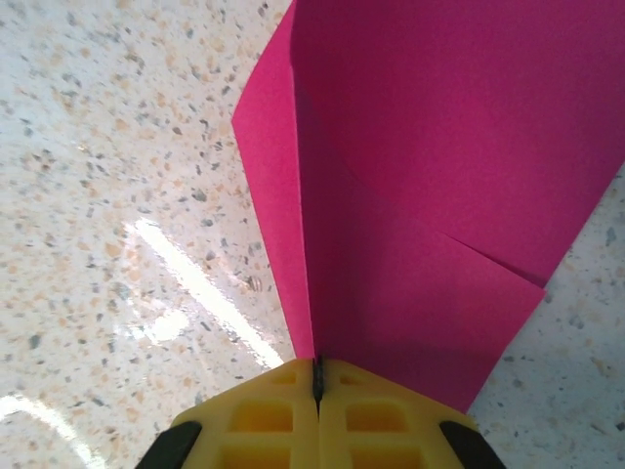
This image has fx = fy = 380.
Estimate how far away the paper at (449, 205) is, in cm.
9.8
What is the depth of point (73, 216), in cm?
12.0
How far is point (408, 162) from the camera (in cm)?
9.9
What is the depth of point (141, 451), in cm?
11.6
